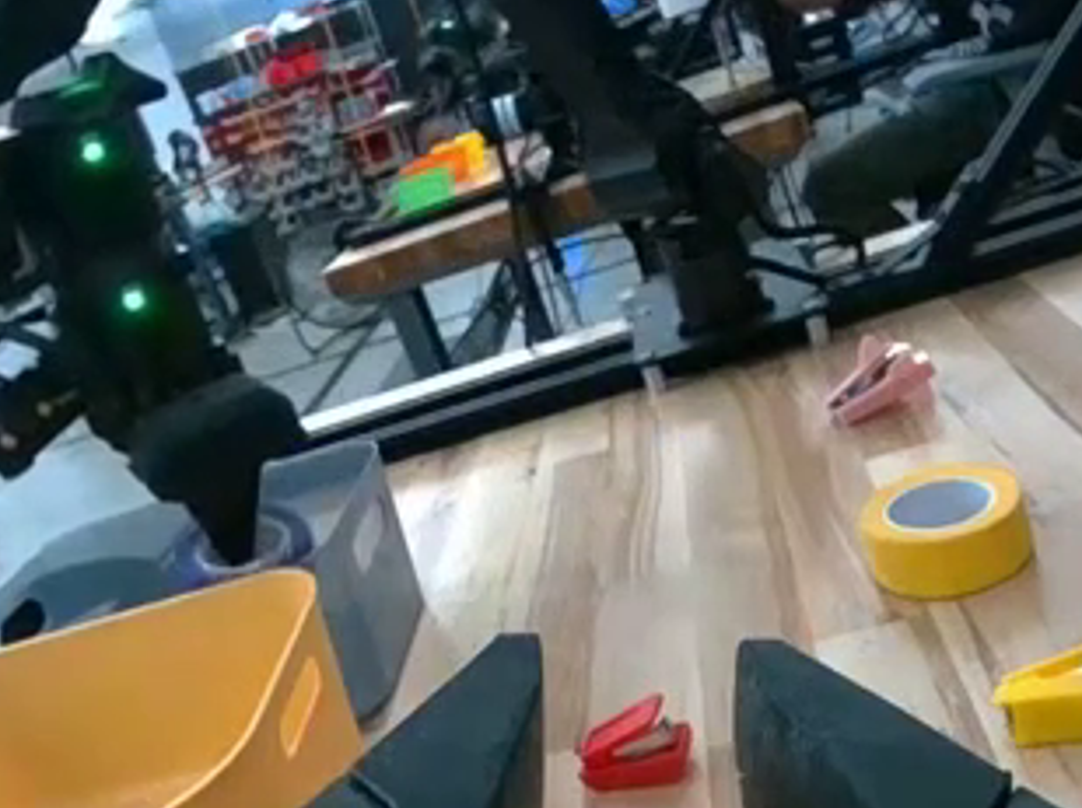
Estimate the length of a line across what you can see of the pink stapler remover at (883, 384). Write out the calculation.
Physical size ≈ 4.8 cm
Edge pixels: (861, 422), (906, 347)
Size in the image = √((906 − 861)² + (422 − 347)²) = 87 px
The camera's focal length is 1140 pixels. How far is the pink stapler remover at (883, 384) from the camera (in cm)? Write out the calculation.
Depth = focal length × physical size / size in the image = 1140 × 4.8 / 87 = 62.9 cm
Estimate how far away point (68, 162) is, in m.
0.43
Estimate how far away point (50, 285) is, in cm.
44.8
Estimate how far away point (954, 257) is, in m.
0.72
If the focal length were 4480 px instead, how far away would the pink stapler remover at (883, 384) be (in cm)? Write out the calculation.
Depth = focal length × physical size / size in the image = 4480 × 4.8 / 87 = 247.2 cm
